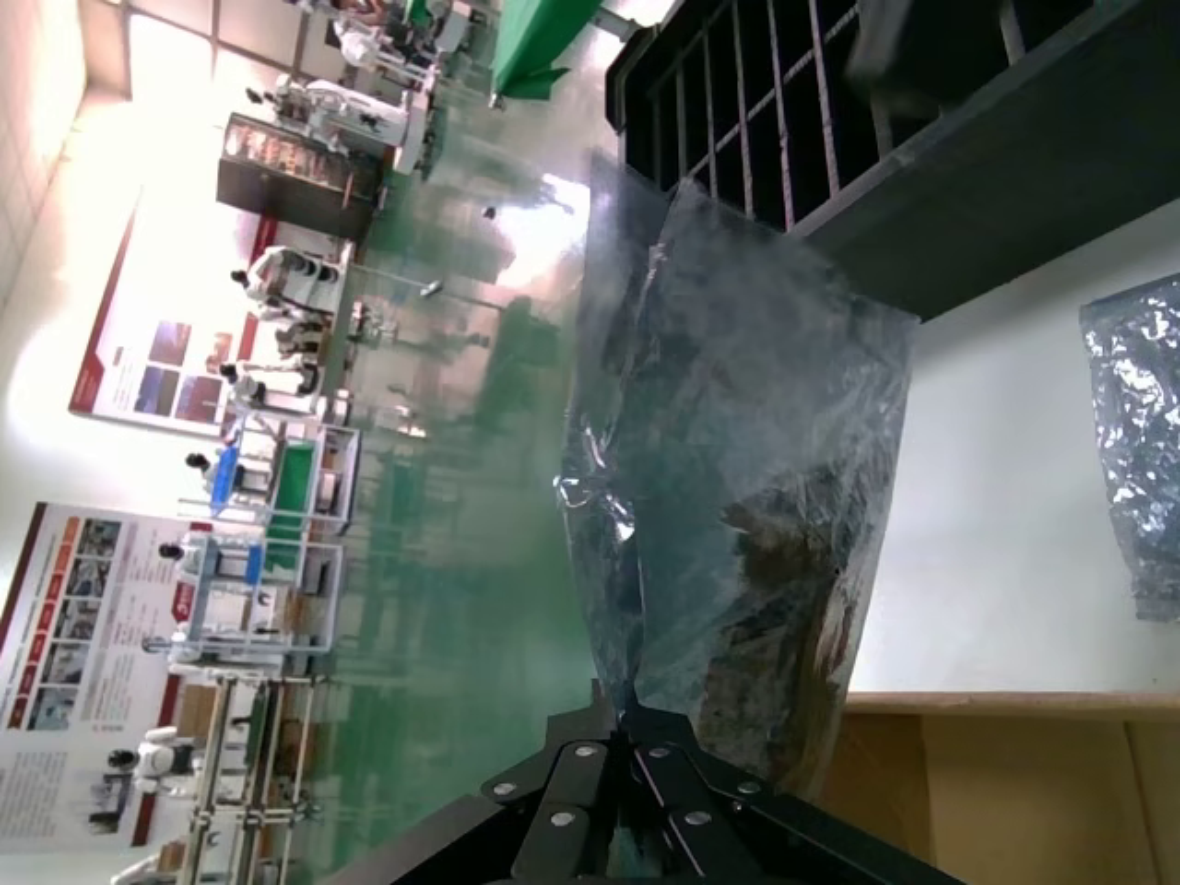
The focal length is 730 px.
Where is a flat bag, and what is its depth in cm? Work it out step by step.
Pixel: (1134, 445)
Edge pixels: (1130, 290), (1130, 570)
Span in the image = 570 − 290 = 280 px
Physical span ≈ 14.4 cm
Distance from the camera = focal length × physical span ÷ span in the image = 730 × 14.4 ÷ 280 = 37.5 cm
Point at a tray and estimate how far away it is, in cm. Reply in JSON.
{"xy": [885, 129], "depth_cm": 42.8}
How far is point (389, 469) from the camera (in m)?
5.638
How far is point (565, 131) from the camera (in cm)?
346.2
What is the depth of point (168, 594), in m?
6.540
